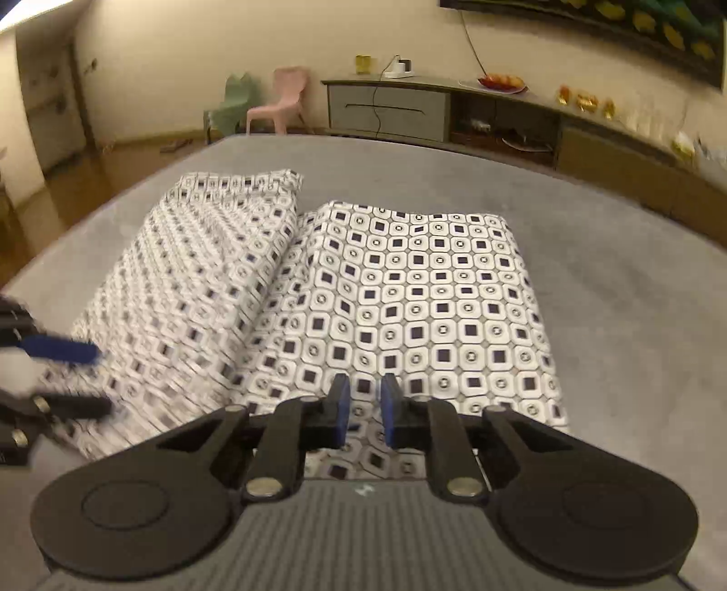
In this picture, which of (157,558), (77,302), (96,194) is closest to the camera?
(157,558)

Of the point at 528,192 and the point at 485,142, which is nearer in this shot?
the point at 528,192

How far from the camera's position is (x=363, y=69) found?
1601 millimetres

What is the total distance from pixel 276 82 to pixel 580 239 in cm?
224.6

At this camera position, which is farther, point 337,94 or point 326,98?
point 326,98

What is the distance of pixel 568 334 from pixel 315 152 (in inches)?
18.64

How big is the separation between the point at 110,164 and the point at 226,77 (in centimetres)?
153.0

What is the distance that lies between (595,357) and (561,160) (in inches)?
52.94

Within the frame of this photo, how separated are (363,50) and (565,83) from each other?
43.94 inches

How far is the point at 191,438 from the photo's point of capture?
0.233 ft

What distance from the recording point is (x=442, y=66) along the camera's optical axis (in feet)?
4.688

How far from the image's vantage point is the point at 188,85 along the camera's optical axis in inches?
84.57

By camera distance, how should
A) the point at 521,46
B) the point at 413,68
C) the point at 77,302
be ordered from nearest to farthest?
the point at 77,302, the point at 521,46, the point at 413,68

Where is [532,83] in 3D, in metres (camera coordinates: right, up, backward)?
(0.834, 1.135, -1.267)

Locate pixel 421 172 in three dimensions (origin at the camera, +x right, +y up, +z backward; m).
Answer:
(0.080, 0.195, -0.445)

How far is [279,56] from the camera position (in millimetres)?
1754

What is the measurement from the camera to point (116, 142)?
116.18 inches

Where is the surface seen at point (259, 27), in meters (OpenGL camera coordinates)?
(-0.705, 1.920, -1.636)

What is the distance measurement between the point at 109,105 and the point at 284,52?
9.169ft

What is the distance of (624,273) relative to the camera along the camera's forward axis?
11.08 inches

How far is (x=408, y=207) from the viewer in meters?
0.372

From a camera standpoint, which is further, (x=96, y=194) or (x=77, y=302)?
(x=96, y=194)

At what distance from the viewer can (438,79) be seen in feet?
4.593
